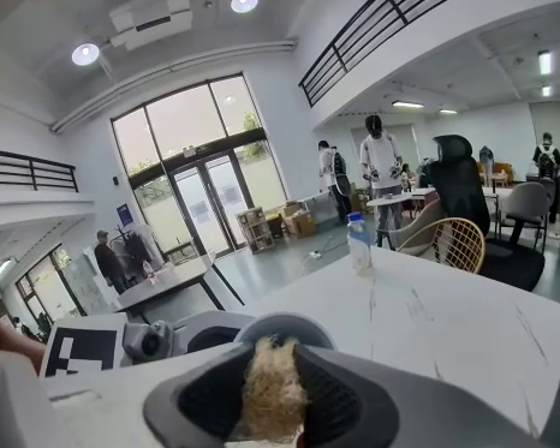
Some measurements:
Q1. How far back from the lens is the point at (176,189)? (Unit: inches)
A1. 155.7 inches

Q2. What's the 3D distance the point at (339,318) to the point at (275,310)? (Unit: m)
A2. 0.194 metres

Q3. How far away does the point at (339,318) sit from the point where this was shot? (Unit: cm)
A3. 38.1 centimetres

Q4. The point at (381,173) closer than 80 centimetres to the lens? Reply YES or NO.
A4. NO

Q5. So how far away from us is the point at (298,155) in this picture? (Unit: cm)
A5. 432.6 centimetres

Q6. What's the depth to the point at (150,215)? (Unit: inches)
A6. 150.7 inches

